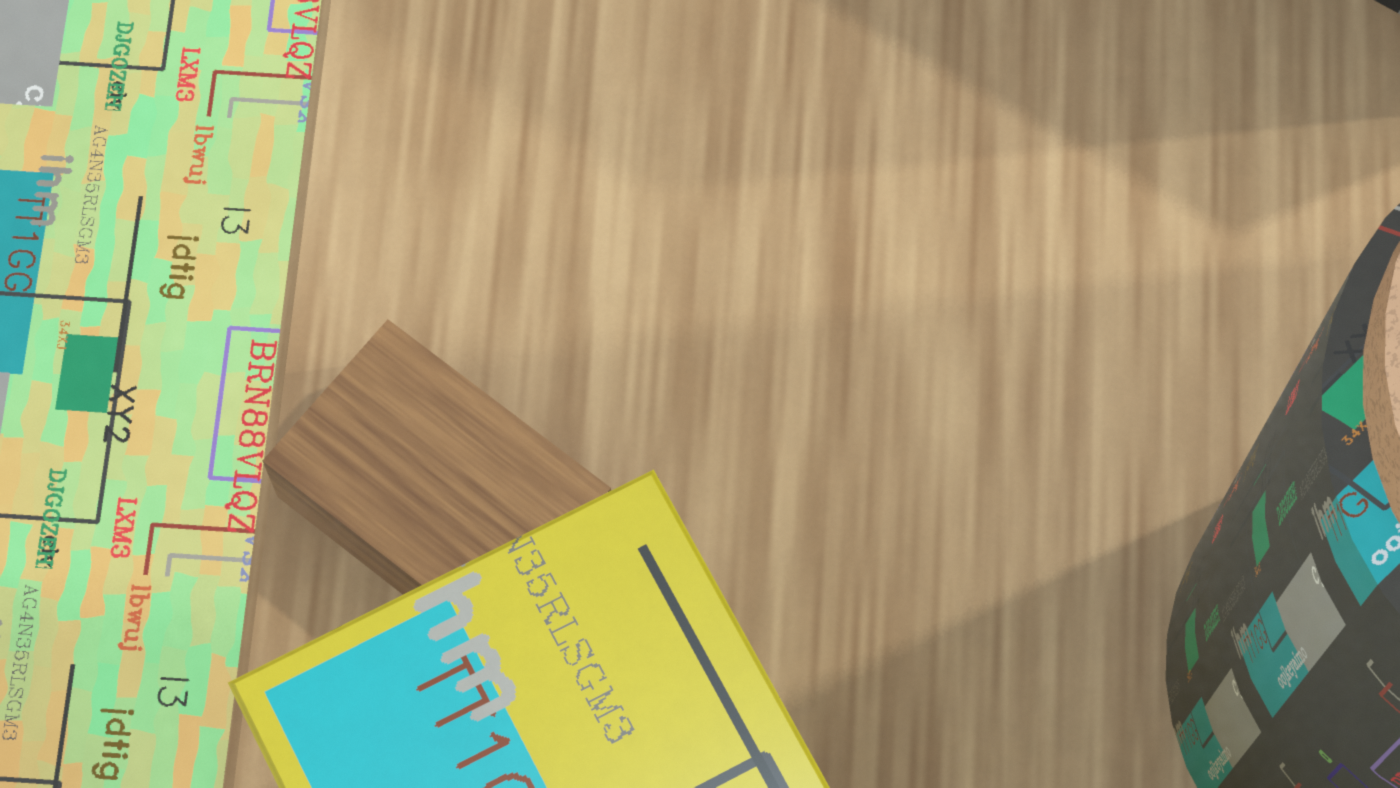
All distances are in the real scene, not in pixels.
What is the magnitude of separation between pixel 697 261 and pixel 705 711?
0.117 meters

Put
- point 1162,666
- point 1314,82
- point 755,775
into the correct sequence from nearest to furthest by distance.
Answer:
point 755,775 < point 1162,666 < point 1314,82

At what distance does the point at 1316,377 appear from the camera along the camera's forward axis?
338 millimetres

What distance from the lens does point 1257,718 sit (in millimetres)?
392

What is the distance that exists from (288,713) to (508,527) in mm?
72

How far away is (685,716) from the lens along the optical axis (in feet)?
1.219

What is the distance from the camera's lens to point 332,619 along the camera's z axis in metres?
0.450

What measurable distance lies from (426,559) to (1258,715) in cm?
12.5

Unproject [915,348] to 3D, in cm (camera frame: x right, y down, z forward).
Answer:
(3.4, -0.7, 46.6)

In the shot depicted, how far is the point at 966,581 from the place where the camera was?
453 millimetres

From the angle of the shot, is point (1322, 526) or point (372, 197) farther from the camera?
point (372, 197)

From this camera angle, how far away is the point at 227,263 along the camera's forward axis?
129.3cm

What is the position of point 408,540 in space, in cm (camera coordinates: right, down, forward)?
(-4.3, 2.2, 43.6)

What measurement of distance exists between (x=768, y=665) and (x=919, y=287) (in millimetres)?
67

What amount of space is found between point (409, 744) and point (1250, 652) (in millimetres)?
110

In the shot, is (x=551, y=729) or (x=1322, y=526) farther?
(x=551, y=729)

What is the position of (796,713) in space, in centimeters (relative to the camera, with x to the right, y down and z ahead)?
(1.5, 4.9, 44.5)

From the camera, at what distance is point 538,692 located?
0.372 metres

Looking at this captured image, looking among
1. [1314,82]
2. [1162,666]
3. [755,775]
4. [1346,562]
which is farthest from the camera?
[1314,82]

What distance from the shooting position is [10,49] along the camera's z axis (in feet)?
4.360

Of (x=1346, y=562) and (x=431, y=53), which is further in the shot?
(x=431, y=53)

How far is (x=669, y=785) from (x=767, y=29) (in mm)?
161

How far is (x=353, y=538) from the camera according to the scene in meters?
0.441
